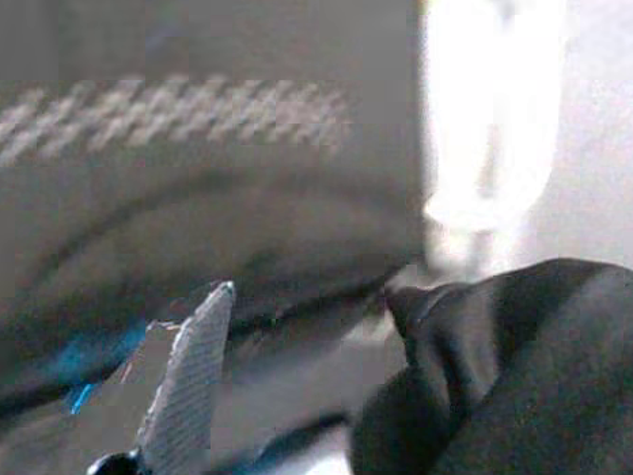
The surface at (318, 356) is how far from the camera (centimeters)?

Roughly 35.9 centimeters from the viewpoint.

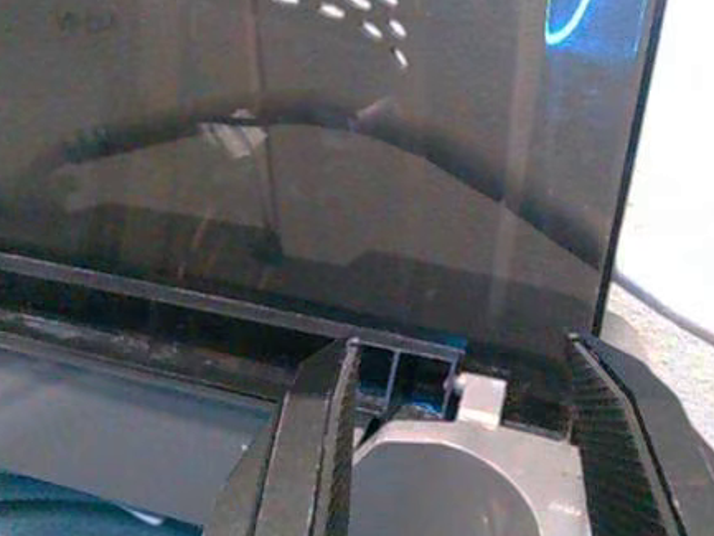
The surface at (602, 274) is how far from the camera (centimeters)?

Roughly 18.4 centimeters from the viewpoint.

